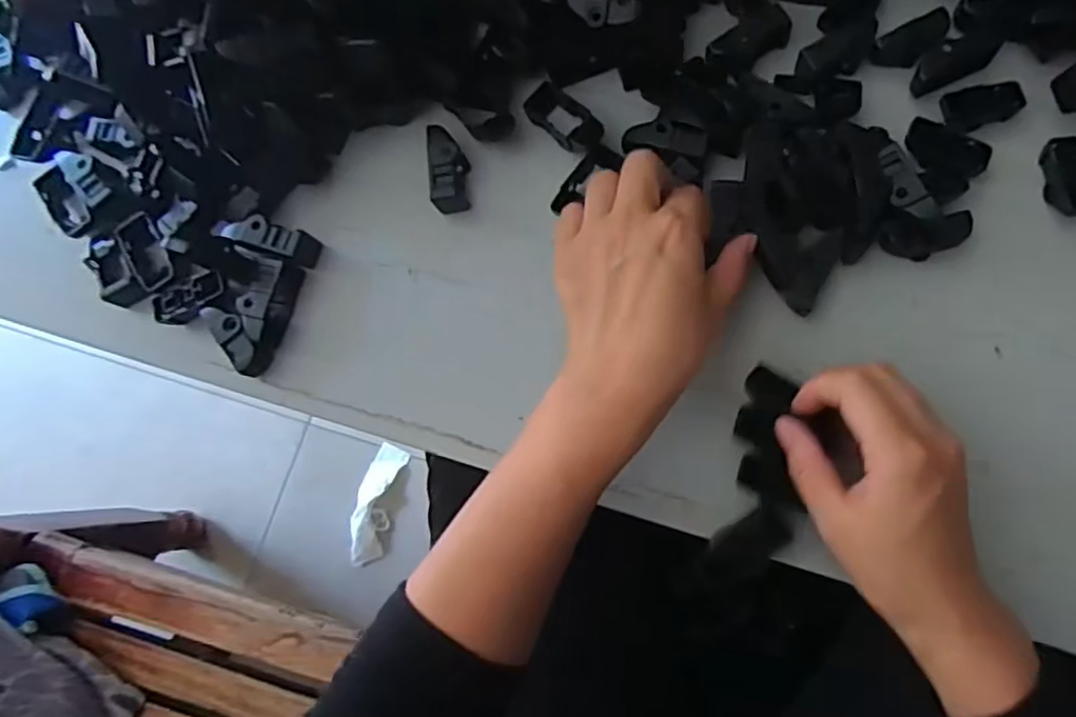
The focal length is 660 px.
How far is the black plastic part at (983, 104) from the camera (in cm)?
36.8
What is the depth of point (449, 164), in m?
0.373
